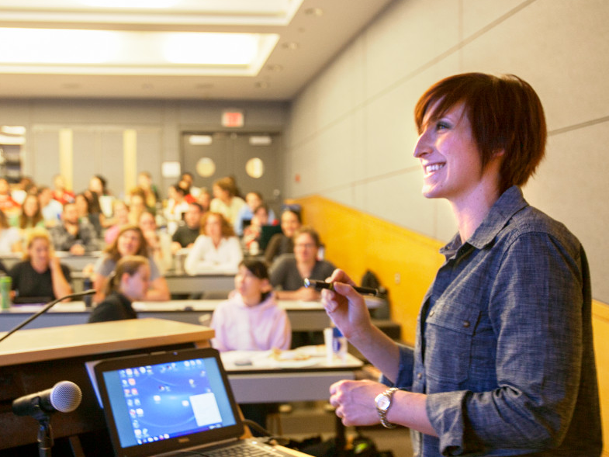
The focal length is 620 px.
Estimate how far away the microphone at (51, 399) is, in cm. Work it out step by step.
Edge pixels: (15, 414), (80, 389)
Actual span parallel to the image plane ≈ 12.7 cm
Span in pixels = sqrt((80 - 15)^2 + (414 - 389)^2) = 70 px
Depth = focal length * actual span / span in pixels = 620 * 12.7 / 70 = 112.5 cm
